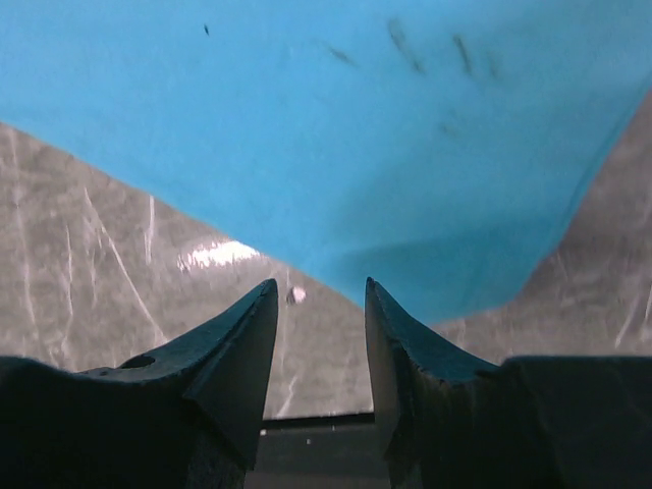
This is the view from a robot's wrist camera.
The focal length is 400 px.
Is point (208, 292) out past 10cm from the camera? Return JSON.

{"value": true}

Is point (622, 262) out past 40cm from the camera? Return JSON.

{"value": false}

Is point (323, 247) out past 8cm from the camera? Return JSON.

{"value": true}

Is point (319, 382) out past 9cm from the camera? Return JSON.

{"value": true}

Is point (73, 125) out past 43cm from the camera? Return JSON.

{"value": false}

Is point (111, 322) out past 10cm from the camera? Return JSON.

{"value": true}

